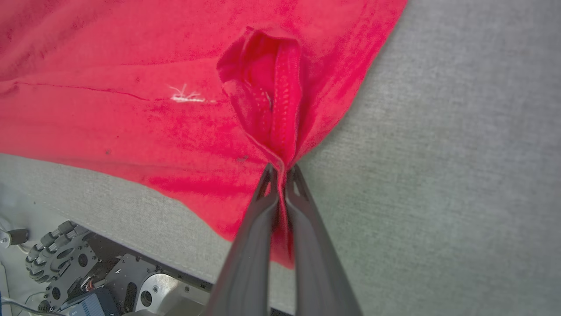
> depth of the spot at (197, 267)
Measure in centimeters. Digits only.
14.7
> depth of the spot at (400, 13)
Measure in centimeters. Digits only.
10.2
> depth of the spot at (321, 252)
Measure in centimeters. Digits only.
6.2
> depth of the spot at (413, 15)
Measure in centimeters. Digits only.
10.4
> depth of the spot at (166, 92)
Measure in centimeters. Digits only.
13.3
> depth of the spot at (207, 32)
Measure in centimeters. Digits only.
12.8
